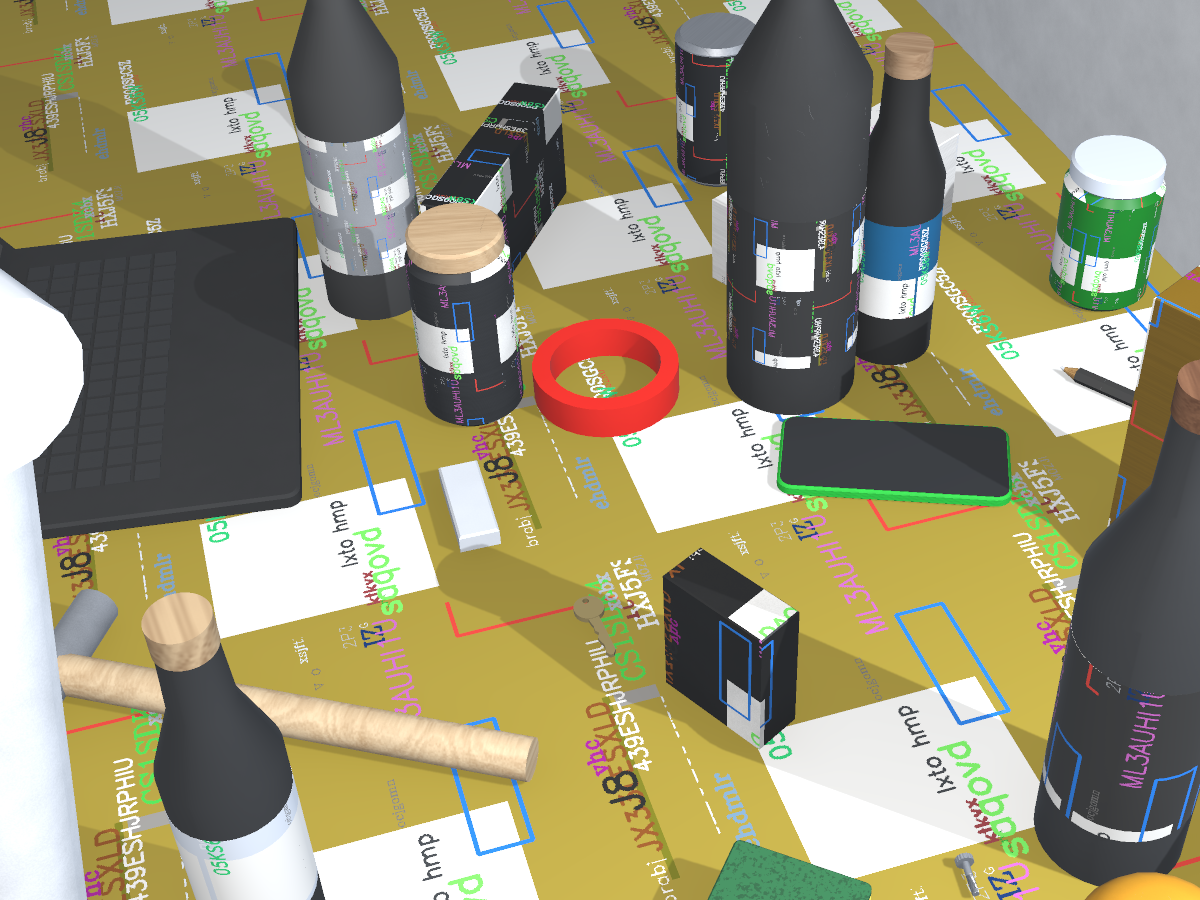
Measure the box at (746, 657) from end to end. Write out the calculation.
Actual span ~ 8.9 cm
Edges: (663, 598), (795, 692)
Span in pixels = sqrt((795 - 663)**2 + (692 - 598)**2) = 162 px
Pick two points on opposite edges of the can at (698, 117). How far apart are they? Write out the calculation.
Actual span ~ 13.0 cm
Edges: (688, 178), (717, 13)
Span in pixels = sqrt((717 - 688)**2 + (178 - 13)**2) = 168 px
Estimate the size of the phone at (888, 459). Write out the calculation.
Actual span ~ 14.7 cm
Edges: (779, 453), (1010, 467)
Span in pixels = sqrt((1010 - 779)**2 + (467 - 453)**2) = 231 px
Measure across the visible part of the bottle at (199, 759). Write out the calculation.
Actual span ~ 5.9 cm
Edges: (153, 772), (282, 737)
Span in pixels = sqrt((282 - 153)**2 + (772 - 737)**2) = 134 px
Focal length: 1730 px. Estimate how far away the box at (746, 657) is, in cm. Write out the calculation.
Distance from the camera = focal length * actual span / span in pixels = 1730 * 8.9 / 162 = 95.0 cm
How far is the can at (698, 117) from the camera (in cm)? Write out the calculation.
Distance from the camera = focal length * actual span / span in pixels = 1730 * 13.0 / 168 = 133.9 cm
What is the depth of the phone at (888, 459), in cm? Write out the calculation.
Distance from the camera = focal length * actual span / span in pixels = 1730 * 14.7 / 231 = 110.1 cm
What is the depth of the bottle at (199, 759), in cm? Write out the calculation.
Distance from the camera = focal length * actual span / span in pixels = 1730 * 5.9 / 134 = 76.2 cm
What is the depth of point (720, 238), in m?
1.261
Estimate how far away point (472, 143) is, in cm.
127.1
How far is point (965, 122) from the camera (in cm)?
144.0
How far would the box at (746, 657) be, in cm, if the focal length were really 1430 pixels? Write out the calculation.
Distance from the camera = focal length * actual span / span in pixels = 1430 * 8.9 / 162 = 78.6 cm
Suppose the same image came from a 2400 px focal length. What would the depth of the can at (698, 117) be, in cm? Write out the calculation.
Distance from the camera = focal length * actual span / span in pixels = 2400 * 13.0 / 168 = 185.7 cm
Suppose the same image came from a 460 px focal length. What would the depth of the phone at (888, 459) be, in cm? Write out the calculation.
Distance from the camera = focal length * actual span / span in pixels = 460 * 14.7 / 231 = 29.3 cm
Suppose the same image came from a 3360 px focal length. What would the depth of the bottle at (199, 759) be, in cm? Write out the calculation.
Distance from the camera = focal length * actual span / span in pixels = 3360 * 5.9 / 134 = 147.9 cm
